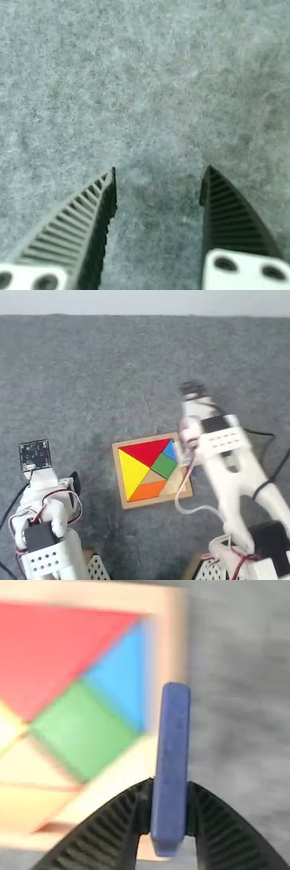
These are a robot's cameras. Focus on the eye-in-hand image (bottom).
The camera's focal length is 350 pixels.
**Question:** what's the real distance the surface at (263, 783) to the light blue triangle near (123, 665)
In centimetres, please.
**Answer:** 8.4 centimetres or so.

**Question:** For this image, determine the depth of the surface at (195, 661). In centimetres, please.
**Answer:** Roughly 14.7 centimetres from the viewpoint.

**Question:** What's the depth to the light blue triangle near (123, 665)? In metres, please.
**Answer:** It's about 0.142 metres away.

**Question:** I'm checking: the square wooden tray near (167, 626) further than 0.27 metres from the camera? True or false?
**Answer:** False.

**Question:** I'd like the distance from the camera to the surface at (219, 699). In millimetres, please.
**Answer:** I'd estimate 151 millimetres.

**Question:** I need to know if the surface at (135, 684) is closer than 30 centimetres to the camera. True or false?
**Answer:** True.

